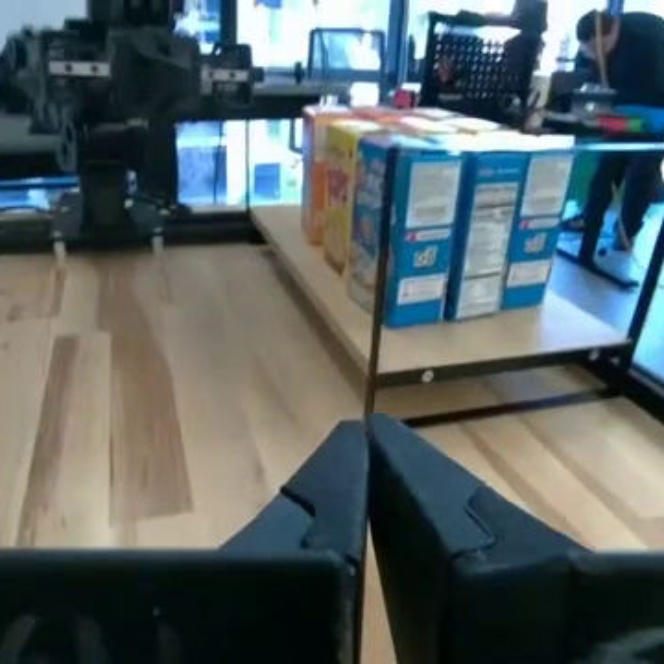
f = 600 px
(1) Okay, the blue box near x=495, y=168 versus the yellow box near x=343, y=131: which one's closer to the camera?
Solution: The blue box.
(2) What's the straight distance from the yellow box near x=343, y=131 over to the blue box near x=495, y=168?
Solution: 0.130 m.
